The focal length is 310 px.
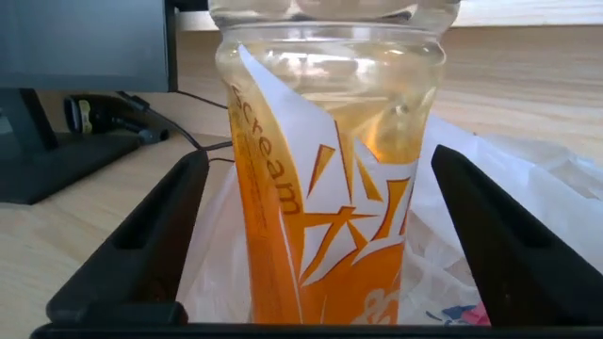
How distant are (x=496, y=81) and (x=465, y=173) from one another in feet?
0.940

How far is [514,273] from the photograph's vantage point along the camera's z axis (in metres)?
0.076

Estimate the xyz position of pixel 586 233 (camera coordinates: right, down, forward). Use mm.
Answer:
(168, 38, 180)

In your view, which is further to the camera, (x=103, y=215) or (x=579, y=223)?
(x=103, y=215)

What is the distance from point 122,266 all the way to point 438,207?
20.7 centimetres

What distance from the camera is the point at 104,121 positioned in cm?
49.9

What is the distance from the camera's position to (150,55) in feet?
0.984

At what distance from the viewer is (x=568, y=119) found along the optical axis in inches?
12.66

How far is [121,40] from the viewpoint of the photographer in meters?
0.302

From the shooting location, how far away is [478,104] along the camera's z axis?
346 mm

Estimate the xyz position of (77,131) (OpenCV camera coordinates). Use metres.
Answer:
(-0.356, -0.060, 0.491)

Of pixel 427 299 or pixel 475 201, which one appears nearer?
pixel 475 201

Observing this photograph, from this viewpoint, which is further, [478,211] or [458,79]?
[458,79]

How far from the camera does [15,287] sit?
218mm

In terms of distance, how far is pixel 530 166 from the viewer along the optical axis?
21.5 cm

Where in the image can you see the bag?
(509, 189)

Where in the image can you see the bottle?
(331, 189)

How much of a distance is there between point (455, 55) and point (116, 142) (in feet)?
1.488

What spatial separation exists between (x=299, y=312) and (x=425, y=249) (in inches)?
6.16
